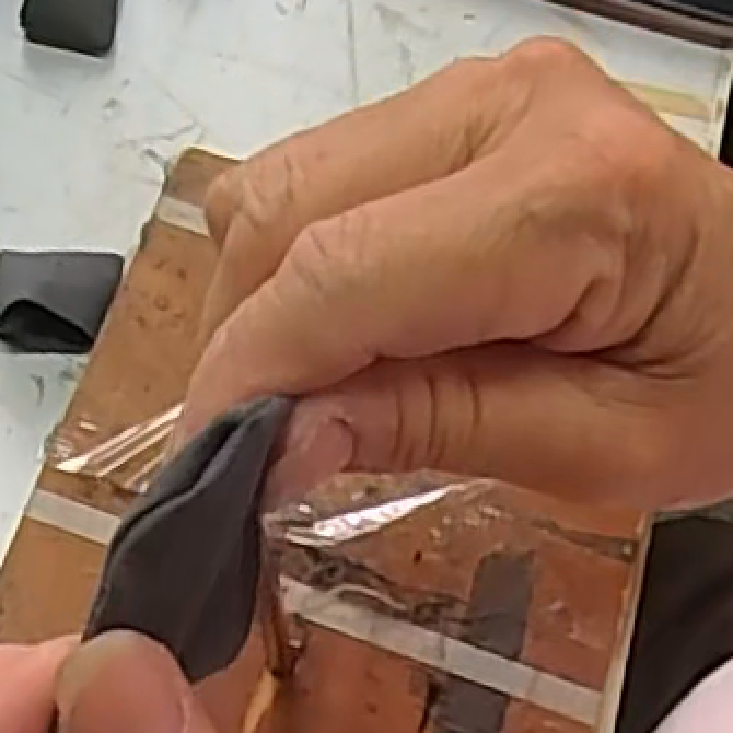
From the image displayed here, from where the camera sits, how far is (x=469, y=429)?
18.0 centimetres

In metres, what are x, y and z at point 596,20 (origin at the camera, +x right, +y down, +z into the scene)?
(0.086, -0.131, 0.487)

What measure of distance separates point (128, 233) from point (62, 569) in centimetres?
12.1

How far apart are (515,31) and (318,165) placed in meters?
0.330

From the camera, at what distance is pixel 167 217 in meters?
0.431

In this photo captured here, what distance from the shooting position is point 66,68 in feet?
1.519

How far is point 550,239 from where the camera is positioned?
16.2cm

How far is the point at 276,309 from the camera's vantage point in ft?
0.544

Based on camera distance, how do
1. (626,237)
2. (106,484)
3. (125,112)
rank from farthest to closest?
(125,112)
(106,484)
(626,237)

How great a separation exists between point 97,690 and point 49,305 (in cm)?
27.6

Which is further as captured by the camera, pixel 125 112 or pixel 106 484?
pixel 125 112

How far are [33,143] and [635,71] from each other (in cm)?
22.5

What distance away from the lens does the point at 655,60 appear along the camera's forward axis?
0.483 m

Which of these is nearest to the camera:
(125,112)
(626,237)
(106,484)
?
(626,237)

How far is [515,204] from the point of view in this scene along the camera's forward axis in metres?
0.162

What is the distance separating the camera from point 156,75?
18.30 inches

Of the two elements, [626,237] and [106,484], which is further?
[106,484]

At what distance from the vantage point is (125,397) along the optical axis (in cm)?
40.6

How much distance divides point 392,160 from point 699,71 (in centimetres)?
33.6

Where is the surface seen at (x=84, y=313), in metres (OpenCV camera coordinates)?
(-0.093, -0.017, 0.411)

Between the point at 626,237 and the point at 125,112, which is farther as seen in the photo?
the point at 125,112

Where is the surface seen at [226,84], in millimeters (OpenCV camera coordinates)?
(-52, -105, 466)

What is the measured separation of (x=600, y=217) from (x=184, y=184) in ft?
0.950
